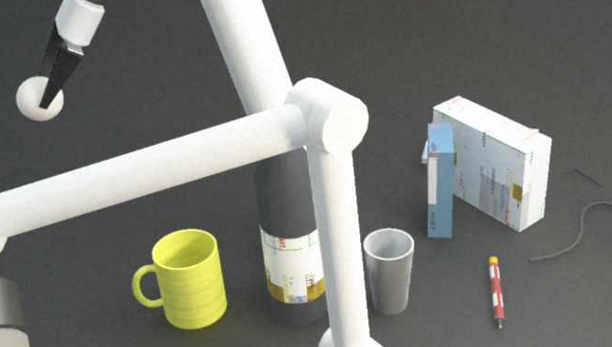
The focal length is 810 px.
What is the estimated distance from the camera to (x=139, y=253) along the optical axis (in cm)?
133.4

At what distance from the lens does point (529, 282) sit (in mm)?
1201

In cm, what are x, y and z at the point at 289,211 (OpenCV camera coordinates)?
(-2.1, 5.0, 105.7)

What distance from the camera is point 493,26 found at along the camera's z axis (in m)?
2.00

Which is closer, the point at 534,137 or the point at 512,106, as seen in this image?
the point at 534,137

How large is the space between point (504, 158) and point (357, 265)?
1.611 feet

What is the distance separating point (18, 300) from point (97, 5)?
0.52 meters

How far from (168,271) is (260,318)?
15.8 centimetres

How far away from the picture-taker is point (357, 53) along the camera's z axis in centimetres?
192.0

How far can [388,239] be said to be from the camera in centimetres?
116.1

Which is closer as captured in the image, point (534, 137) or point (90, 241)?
point (534, 137)

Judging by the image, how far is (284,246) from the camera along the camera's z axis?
1.09 meters

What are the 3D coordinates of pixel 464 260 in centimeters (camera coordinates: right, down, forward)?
(24.8, 13.5, 125.5)

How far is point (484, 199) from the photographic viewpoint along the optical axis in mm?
1343

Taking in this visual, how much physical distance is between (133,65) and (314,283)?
1010mm

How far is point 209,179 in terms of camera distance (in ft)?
4.94
